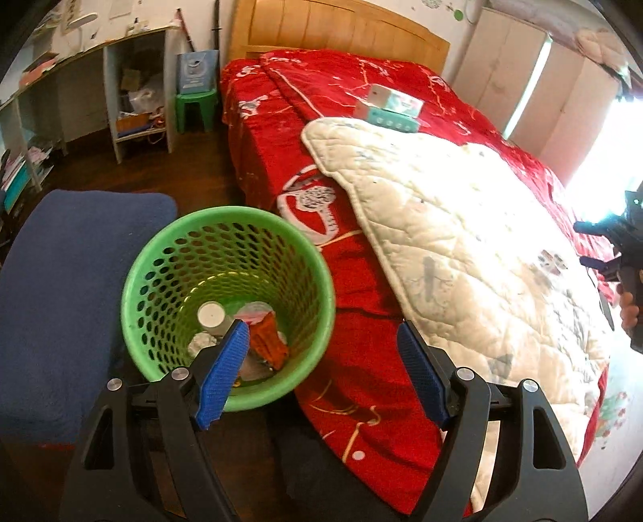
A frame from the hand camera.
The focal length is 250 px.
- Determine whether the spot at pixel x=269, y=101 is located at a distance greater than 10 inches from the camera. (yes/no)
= yes
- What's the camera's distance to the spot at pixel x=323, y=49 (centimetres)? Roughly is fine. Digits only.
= 112
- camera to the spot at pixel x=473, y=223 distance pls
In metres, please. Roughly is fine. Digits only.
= 0.31
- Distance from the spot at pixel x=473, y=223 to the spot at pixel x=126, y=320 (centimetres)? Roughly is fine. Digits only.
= 48
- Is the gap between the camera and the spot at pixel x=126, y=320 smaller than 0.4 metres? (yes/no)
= yes
